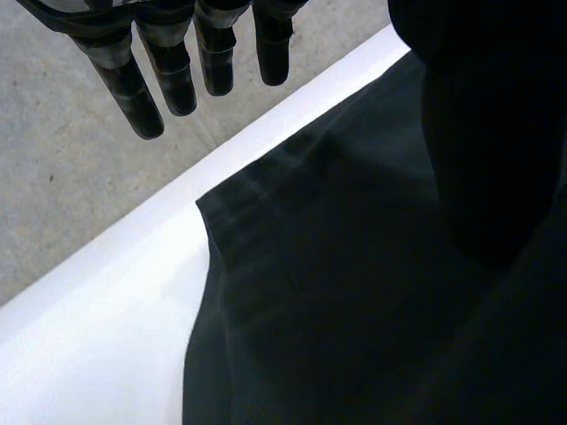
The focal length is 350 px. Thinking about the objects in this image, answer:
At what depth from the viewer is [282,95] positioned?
1.885ft

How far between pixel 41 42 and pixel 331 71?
40.1 cm

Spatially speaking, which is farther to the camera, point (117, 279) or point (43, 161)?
point (43, 161)

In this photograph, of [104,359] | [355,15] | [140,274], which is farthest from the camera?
[355,15]

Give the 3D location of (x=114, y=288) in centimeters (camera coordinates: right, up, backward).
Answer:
(-17.0, -7.3, -34.6)

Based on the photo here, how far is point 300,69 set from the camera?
577mm

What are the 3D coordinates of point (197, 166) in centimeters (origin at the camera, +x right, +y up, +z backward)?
(-13.3, 7.5, -52.9)

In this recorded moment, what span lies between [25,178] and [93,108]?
0.424ft

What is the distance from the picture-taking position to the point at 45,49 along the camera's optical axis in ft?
1.422

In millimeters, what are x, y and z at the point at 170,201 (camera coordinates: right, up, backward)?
(-152, 19, -463)

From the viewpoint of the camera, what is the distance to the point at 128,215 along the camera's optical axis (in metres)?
0.513

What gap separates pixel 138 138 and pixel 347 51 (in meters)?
0.379

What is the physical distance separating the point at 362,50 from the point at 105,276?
49.5cm

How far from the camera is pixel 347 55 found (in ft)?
1.927

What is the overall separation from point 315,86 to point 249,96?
0.106 meters

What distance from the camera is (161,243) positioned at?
0.372 meters

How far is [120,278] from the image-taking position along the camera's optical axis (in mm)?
358

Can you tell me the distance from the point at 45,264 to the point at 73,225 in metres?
0.068

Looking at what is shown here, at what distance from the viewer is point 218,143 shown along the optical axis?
0.553 metres

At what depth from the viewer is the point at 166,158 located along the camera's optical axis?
20.74 inches

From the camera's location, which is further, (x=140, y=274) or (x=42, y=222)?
(x=42, y=222)

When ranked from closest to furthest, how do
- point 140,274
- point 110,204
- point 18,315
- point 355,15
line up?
point 140,274 → point 18,315 → point 110,204 → point 355,15

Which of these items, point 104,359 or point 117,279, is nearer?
point 104,359
